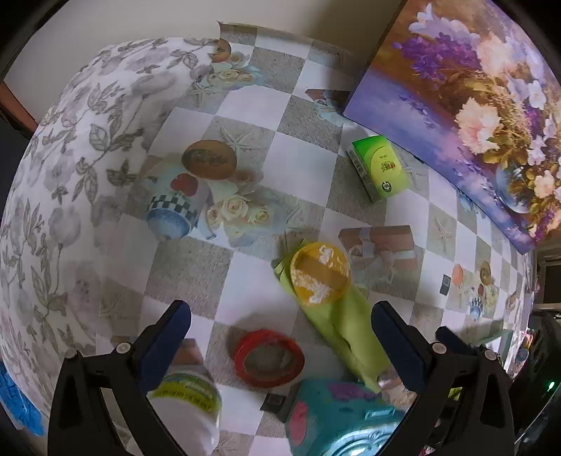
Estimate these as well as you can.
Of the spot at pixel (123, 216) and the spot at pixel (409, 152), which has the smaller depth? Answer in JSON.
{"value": "spot at pixel (123, 216)"}
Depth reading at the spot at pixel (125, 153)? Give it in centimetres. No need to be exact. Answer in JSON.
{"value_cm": 17}
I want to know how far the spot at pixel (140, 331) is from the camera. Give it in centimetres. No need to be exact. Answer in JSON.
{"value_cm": 15}
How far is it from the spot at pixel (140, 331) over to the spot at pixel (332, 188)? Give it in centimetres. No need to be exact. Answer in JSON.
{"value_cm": 22}
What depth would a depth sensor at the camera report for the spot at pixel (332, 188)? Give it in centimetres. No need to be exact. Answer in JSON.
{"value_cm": 20}
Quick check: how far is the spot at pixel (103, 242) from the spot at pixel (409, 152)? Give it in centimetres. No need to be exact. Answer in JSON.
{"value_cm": 35}
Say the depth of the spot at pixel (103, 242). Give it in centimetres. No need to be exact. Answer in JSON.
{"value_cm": 15}
